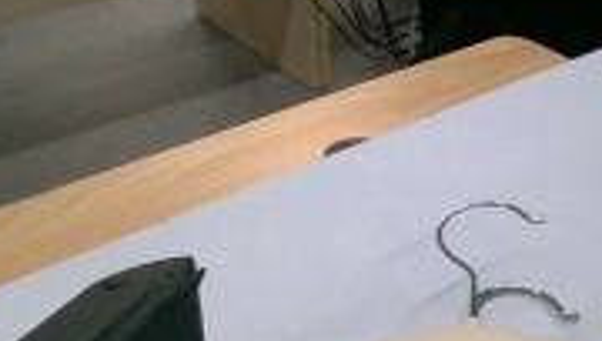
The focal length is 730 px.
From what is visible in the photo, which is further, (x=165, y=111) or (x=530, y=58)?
(x=165, y=111)

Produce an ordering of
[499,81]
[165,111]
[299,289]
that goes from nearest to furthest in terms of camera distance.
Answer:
[299,289], [499,81], [165,111]

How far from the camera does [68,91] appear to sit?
1.861 m

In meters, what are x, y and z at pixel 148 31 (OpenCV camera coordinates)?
(-0.391, -0.366, 2.119)

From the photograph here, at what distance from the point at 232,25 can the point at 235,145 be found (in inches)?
62.35

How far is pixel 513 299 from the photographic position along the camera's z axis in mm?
357

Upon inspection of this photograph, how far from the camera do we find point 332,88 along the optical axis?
1813mm

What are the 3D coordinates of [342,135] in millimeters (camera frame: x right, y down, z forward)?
(31, -25, 533)

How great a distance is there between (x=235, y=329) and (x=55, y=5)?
121.1 centimetres

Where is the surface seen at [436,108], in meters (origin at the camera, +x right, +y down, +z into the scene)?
(0.105, -0.048, 0.560)

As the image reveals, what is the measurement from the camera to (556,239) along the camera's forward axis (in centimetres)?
39.3

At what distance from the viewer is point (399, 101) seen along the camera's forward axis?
0.568 meters

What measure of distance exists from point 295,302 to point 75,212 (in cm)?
17.2

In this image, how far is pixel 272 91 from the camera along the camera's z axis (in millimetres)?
1823

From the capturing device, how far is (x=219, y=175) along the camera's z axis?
0.498 meters

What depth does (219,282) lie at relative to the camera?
15.02 inches

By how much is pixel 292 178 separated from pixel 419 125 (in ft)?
0.340

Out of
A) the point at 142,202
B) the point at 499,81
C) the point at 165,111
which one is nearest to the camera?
the point at 142,202

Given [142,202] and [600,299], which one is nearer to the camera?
[600,299]

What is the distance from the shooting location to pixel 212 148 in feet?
1.726

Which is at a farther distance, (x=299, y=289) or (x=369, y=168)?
(x=369, y=168)

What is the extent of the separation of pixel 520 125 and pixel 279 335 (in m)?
0.246
